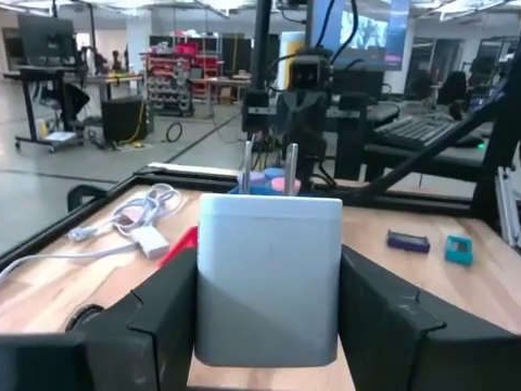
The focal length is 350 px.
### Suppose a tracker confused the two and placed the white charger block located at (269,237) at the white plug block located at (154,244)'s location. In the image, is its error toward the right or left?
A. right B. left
B. left

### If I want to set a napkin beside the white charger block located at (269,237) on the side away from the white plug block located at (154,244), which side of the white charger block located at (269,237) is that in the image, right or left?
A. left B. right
B. right

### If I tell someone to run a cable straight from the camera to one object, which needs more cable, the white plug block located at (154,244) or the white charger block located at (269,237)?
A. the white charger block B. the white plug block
B. the white plug block

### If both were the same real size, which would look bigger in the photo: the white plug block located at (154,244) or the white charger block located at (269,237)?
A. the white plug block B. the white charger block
B. the white charger block

